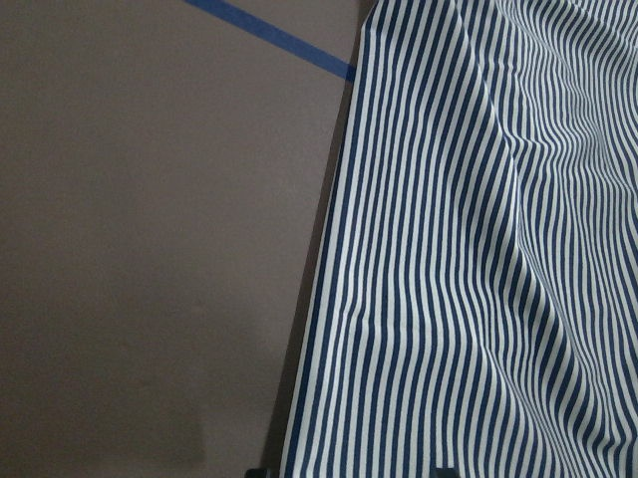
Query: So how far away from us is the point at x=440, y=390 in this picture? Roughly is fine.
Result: Around 22 cm.
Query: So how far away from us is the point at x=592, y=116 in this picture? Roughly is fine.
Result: Around 33 cm.
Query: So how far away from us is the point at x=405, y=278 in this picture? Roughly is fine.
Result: Around 23 cm.
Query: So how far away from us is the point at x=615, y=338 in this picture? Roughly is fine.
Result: Around 29 cm.
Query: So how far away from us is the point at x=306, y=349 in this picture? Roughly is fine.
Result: Around 20 cm.
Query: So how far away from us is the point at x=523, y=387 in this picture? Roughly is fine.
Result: Around 25 cm.
